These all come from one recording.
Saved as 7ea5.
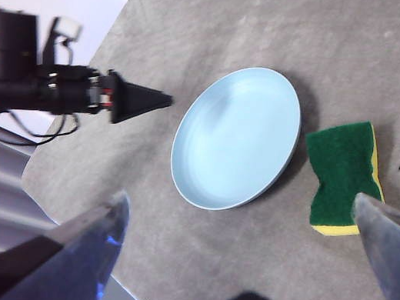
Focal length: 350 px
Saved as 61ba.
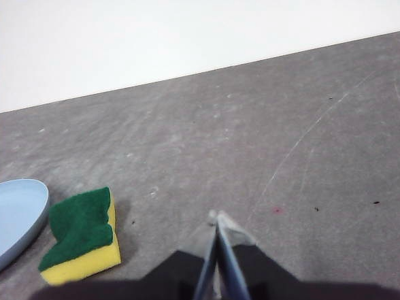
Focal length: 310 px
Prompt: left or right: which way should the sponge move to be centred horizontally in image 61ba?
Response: right

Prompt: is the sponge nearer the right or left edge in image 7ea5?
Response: right

